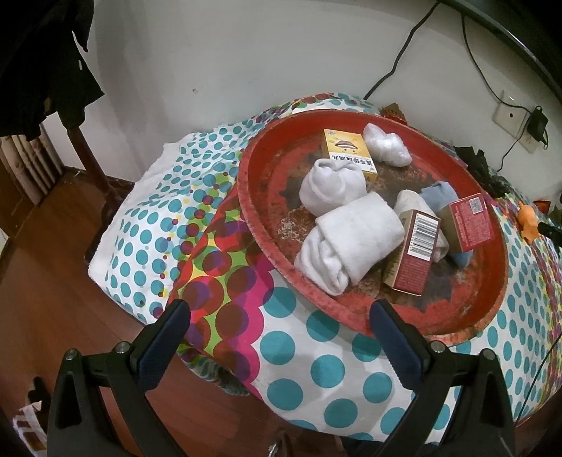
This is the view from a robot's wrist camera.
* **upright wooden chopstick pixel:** No upright wooden chopstick in view.
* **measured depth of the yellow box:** 21.8 cm.
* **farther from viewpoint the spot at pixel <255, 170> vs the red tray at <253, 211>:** The spot at pixel <255, 170>.
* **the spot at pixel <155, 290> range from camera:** 29.4 cm.
